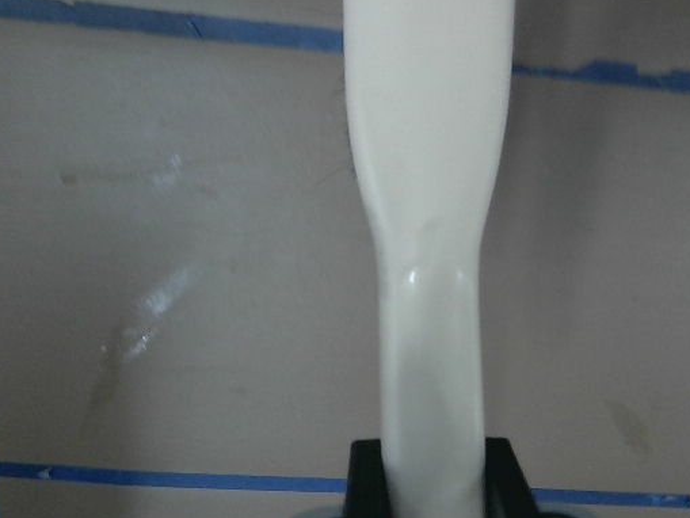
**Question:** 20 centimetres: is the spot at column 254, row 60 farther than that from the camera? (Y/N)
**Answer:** Y

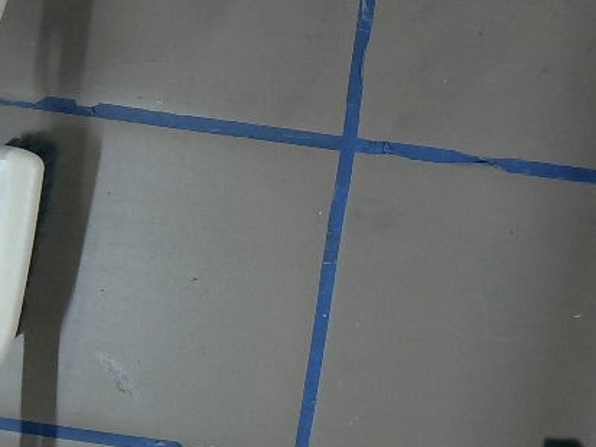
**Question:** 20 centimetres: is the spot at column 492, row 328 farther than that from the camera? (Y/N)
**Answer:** Y

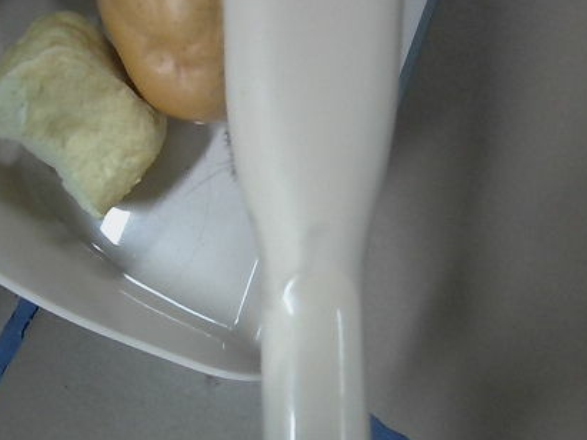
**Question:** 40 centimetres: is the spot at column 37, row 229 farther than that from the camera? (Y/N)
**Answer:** N

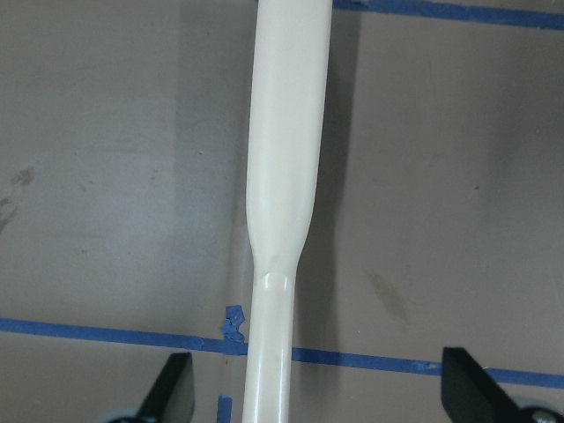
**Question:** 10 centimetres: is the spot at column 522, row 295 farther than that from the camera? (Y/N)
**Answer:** Y

